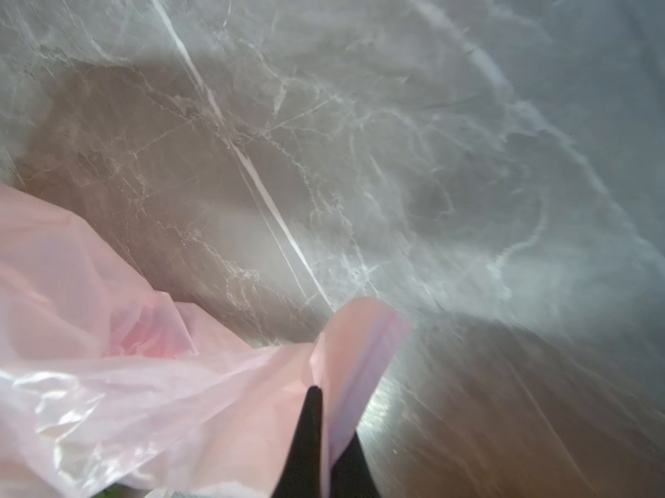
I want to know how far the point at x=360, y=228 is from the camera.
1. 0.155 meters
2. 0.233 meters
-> 1
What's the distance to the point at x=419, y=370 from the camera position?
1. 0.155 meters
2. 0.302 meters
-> 1
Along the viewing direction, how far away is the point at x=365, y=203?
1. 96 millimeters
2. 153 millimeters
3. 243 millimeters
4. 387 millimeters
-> 2
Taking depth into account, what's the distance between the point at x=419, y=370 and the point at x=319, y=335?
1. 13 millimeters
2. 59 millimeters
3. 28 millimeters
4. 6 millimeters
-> 2
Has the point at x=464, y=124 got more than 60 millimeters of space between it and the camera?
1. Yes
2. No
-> 1
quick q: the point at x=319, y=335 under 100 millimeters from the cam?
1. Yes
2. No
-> 2
